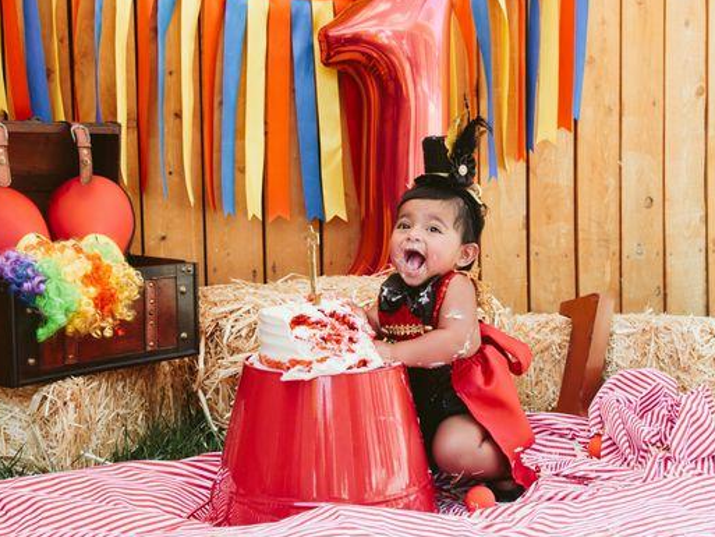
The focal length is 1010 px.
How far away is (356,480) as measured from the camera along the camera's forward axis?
1631 millimetres

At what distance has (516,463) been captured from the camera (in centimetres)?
193

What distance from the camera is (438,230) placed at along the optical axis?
76.6 inches

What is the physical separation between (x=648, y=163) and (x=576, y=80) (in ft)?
1.33

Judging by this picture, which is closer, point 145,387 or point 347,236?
point 145,387

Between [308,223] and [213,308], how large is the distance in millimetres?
629

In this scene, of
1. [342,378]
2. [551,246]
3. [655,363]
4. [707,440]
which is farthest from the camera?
[551,246]

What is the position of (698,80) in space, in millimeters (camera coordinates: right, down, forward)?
(1095, -603, 3225)

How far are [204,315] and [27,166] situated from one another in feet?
1.97

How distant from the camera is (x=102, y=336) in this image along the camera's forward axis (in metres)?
2.14

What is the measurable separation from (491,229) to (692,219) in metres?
0.69

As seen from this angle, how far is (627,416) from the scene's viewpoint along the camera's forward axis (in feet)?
7.26

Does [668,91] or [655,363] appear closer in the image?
[655,363]

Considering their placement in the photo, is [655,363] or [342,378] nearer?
[342,378]

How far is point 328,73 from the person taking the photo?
9.27 ft

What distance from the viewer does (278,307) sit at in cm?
172

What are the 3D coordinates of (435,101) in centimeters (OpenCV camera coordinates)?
(21, -45, 268)

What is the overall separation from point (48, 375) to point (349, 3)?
1.37 metres

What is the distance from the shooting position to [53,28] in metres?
2.64

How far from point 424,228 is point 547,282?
131cm

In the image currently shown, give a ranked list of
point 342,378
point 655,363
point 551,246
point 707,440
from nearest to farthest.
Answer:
point 342,378 → point 707,440 → point 655,363 → point 551,246

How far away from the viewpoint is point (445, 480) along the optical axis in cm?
205

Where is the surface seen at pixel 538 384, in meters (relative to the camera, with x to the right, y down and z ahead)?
(0.47, 0.30, 2.63)
